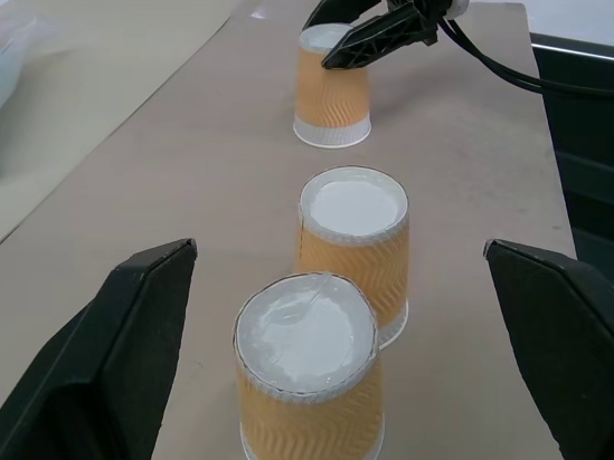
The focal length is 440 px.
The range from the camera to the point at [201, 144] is 0.39 m.
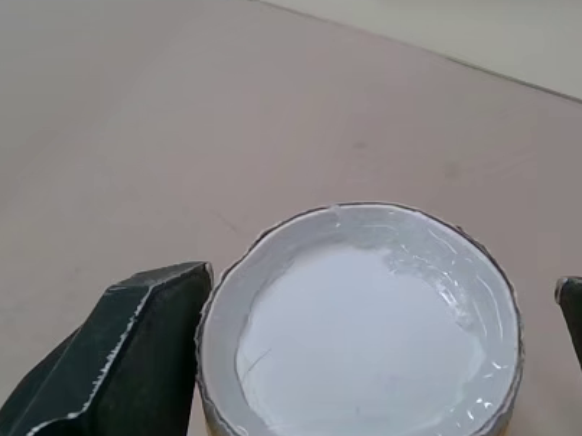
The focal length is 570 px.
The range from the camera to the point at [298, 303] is 0.09 m.
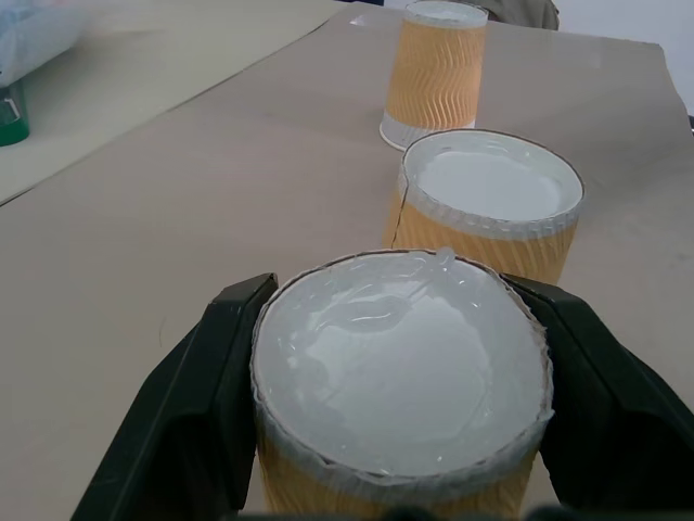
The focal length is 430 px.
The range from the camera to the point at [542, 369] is 0.07 m.
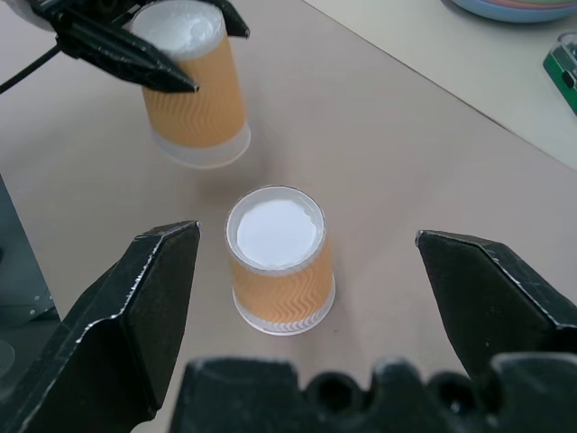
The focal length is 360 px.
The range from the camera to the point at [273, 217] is 0.19 m.
